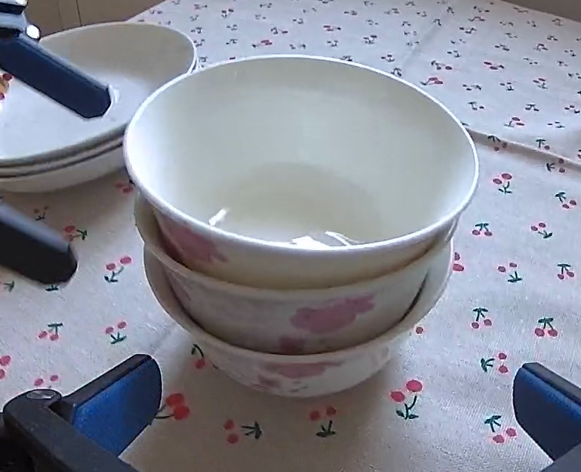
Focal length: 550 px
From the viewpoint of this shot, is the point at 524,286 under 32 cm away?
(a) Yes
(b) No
a
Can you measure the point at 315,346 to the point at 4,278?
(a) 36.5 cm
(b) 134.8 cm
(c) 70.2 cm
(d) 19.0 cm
d
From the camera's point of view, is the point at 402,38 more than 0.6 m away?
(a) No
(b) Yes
a
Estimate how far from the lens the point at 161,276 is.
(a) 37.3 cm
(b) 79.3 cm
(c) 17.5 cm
c
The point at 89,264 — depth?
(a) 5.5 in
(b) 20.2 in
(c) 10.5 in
c
